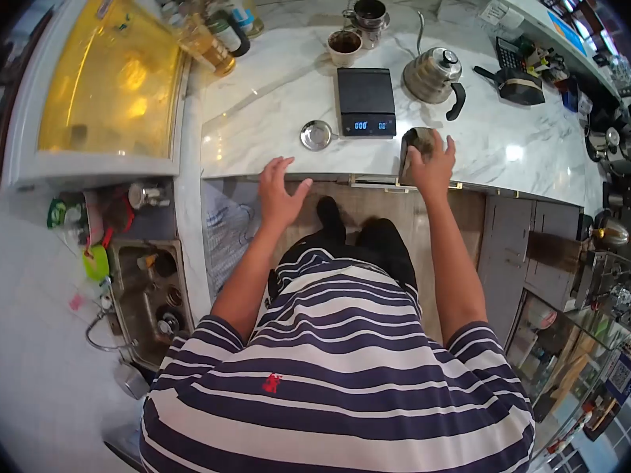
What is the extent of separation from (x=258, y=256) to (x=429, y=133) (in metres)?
0.47

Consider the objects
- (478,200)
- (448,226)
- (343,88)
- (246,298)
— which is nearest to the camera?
(448,226)

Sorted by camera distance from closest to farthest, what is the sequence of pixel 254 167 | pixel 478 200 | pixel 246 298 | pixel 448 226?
pixel 448 226
pixel 246 298
pixel 254 167
pixel 478 200

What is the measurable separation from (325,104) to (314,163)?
15.5 cm

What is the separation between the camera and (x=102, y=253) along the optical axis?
24.59 inches

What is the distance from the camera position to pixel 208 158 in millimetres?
570

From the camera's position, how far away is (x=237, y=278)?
17.51 inches

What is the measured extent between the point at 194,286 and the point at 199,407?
0.53 m

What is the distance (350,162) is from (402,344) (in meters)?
0.44

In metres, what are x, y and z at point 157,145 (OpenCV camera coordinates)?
(-0.385, -0.227, 0.473)

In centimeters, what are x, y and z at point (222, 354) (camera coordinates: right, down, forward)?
(-12.5, 15.7, 28.0)

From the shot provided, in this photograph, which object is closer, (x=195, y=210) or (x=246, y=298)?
(x=246, y=298)

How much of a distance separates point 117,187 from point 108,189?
54 millimetres

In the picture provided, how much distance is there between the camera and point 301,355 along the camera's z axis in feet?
0.82

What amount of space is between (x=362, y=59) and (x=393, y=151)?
26.3cm

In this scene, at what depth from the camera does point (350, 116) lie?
1.685 ft

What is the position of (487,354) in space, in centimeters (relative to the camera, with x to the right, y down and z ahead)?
(23.1, 15.5, 23.5)

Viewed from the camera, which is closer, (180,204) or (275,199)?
(275,199)

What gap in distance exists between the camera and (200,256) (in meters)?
0.62

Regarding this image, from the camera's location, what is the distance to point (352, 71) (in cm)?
48.1

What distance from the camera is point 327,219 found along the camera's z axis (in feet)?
4.58

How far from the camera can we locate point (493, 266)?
1169 millimetres
